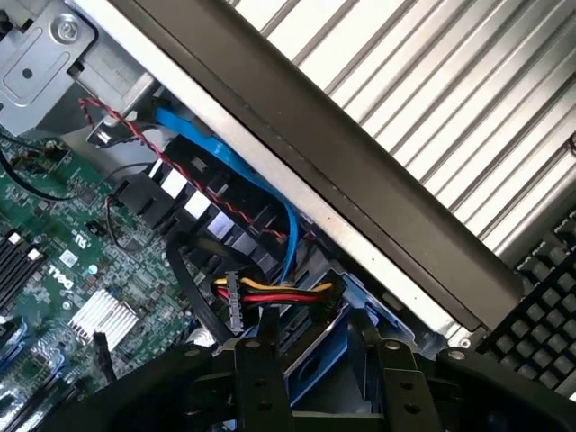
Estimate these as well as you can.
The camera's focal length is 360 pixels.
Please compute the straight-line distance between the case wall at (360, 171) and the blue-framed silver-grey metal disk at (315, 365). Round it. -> The distance is about 0.13 meters.
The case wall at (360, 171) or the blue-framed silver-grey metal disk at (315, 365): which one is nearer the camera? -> The case wall is in front.
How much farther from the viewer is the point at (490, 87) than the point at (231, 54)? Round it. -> Approximately 0.18 meters.
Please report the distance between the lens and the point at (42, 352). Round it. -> I'd say 0.32 meters.
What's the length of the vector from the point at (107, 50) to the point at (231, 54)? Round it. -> They're about 0.12 meters apart.
